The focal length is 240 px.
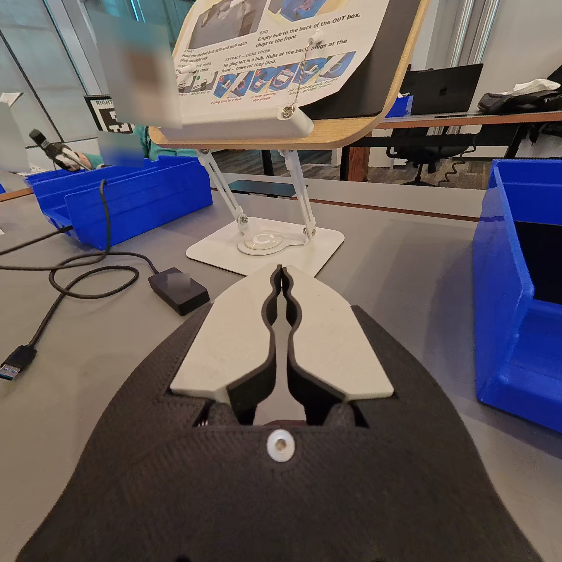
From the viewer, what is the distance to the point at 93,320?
278mm

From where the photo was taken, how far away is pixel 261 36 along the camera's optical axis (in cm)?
26.0

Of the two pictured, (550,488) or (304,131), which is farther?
(304,131)

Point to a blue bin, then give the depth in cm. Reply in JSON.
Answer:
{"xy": [127, 200], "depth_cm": 43.0}

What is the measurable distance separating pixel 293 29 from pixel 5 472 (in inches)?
17.44

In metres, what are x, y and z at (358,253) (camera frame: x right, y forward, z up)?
(0.112, 0.341, 0.040)

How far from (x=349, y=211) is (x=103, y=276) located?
1.436 feet

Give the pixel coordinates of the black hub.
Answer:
[179, 290]

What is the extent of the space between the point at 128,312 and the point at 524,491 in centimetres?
36.2

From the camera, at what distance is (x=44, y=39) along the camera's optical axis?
3.439 metres

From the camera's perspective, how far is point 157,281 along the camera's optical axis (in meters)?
0.300

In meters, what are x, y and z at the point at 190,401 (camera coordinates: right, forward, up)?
(-0.024, 0.062, -0.032)

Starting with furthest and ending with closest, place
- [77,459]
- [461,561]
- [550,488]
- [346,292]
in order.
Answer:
[346,292], [77,459], [550,488], [461,561]

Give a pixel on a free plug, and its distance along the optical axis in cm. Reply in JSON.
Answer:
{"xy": [15, 361], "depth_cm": 22.1}

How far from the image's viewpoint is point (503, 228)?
0.172m

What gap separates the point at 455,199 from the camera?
46.0cm

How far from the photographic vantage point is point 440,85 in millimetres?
1374

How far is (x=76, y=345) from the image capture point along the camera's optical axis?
0.249 m

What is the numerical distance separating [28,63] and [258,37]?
556.8 centimetres

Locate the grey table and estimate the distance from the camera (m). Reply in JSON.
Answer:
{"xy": [395, 258], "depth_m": 0.322}

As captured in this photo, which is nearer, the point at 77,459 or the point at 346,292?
the point at 77,459
